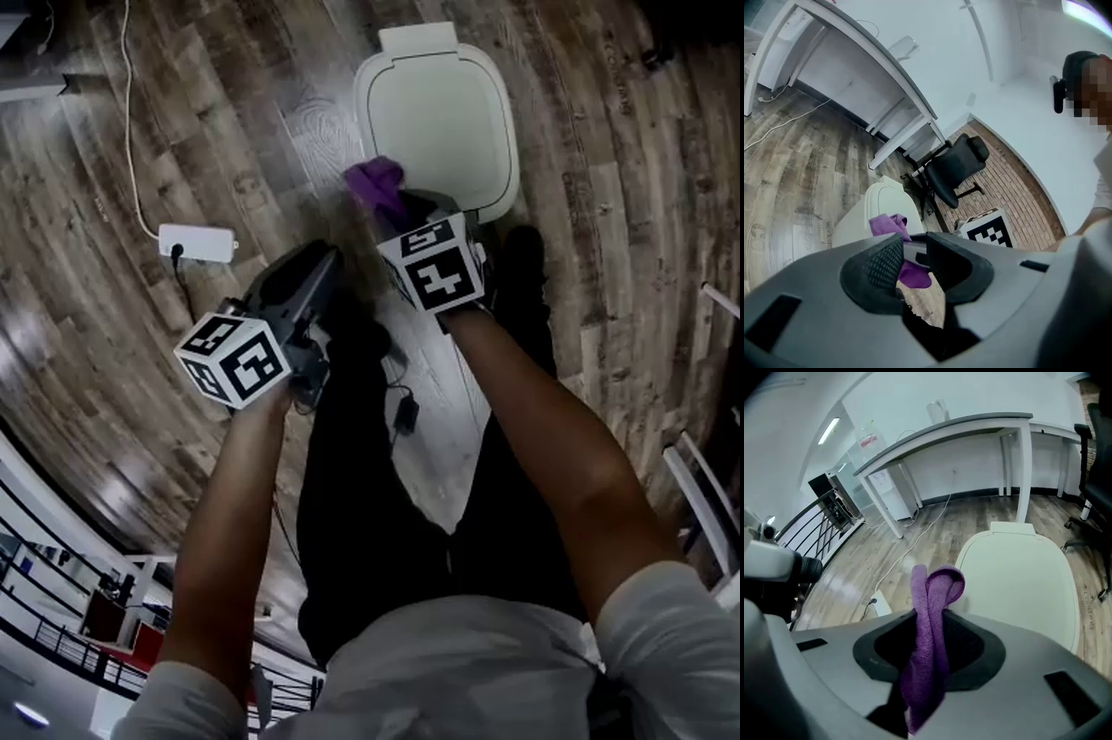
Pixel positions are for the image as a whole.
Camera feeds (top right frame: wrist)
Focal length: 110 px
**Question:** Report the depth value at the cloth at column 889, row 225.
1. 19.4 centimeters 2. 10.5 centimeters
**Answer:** 1.

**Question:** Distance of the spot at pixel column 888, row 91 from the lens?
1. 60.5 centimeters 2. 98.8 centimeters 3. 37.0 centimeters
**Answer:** 2.

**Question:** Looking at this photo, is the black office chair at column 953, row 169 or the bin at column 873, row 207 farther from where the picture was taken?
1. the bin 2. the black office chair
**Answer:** 2.

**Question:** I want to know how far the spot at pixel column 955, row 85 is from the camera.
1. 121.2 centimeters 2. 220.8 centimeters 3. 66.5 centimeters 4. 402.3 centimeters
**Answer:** 1.

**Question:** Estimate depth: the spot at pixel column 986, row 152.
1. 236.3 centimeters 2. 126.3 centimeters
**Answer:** 2.

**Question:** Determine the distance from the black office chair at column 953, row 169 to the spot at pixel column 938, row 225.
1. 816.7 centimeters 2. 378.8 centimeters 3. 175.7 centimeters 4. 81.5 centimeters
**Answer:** 4.

